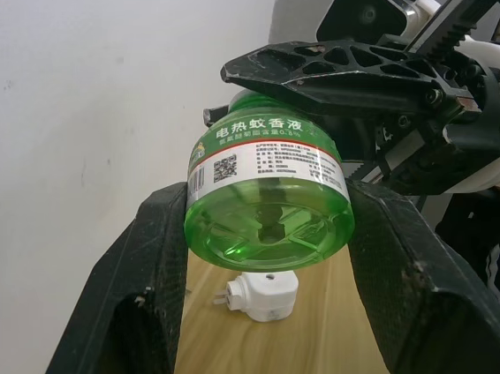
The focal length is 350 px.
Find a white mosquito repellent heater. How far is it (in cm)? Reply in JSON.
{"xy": [261, 295], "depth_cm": 35.0}
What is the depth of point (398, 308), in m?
0.07
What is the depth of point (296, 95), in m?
0.09
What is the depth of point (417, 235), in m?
0.07
